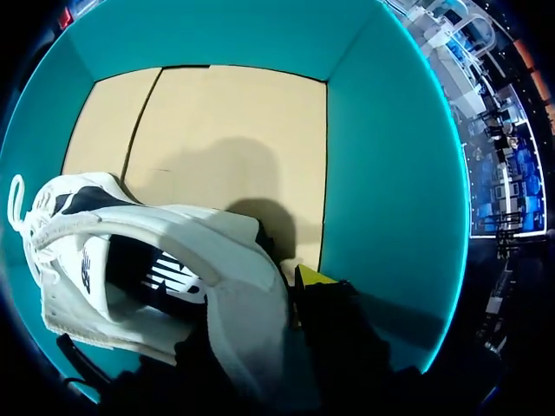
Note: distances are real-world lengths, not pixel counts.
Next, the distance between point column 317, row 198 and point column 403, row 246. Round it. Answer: around 11 cm
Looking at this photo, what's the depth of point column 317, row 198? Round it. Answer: around 17 cm
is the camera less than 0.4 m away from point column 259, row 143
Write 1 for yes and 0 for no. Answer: 1
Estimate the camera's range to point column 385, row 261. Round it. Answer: around 9 cm
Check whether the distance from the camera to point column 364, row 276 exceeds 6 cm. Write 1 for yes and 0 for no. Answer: 1
